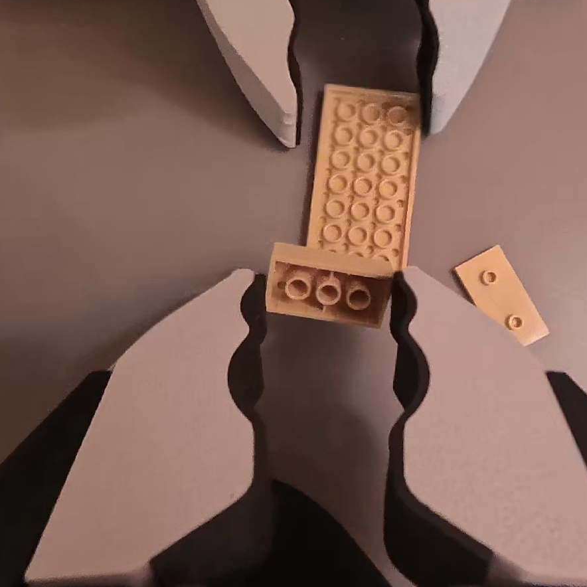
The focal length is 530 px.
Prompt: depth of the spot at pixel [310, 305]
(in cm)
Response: It's 14.3 cm away.

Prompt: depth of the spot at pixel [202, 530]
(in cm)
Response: Its depth is about 6.7 cm.

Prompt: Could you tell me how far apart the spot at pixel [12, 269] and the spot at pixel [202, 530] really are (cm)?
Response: That's roughly 14.6 cm.

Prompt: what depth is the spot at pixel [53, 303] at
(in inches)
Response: About 7.1 in from the camera.

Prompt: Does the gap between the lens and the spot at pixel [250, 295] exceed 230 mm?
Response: no

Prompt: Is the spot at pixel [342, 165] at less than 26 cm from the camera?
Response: yes

